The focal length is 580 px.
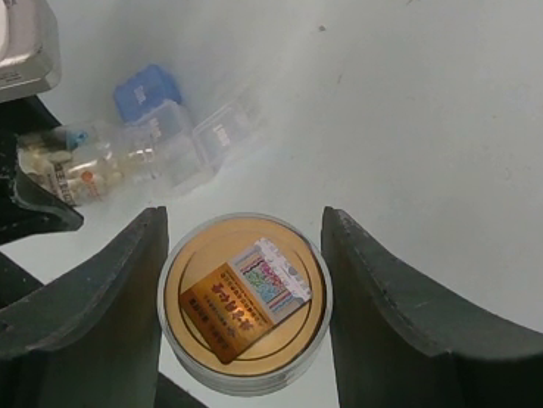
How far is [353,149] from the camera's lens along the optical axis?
0.35 metres

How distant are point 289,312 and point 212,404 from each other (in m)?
0.27

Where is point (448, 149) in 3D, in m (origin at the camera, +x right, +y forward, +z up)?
(0.102, 0.334, 0.032)

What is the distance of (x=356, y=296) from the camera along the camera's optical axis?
106 millimetres

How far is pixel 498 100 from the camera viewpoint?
1.072 ft

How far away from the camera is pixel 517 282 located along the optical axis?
0.32 m

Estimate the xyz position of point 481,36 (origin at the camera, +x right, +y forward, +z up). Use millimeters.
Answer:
(123, 332, 98)

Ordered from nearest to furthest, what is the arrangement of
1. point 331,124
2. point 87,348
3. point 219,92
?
point 87,348 → point 331,124 → point 219,92

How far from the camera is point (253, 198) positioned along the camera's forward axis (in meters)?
0.37

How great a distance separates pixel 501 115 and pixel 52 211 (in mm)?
261

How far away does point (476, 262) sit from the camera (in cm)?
32.5

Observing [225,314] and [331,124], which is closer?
[225,314]

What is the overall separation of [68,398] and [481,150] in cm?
30.1

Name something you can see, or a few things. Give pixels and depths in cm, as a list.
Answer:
- round orange-tan jar [245, 304]: 12.9 cm

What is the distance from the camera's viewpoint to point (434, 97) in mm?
339

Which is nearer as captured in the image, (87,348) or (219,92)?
(87,348)

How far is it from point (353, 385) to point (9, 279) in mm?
389

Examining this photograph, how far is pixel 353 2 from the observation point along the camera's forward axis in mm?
359
